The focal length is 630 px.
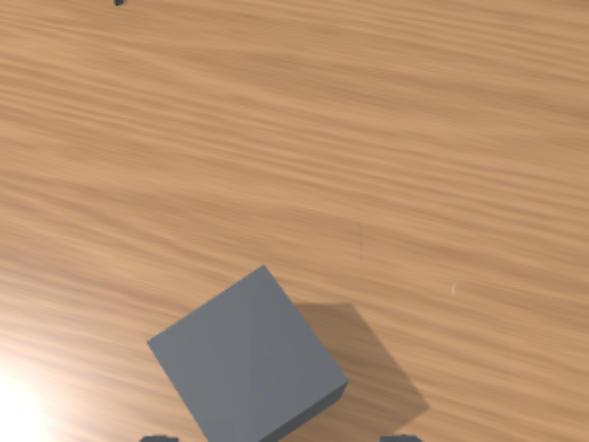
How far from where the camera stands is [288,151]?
242mm

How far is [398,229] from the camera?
0.23 meters

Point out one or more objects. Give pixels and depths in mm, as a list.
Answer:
- block (249, 368): 169 mm

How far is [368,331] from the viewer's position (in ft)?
0.70

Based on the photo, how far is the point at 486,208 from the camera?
23.2 centimetres

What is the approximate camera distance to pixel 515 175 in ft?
0.78

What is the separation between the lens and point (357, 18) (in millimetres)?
265

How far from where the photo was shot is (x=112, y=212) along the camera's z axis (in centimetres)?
23.3
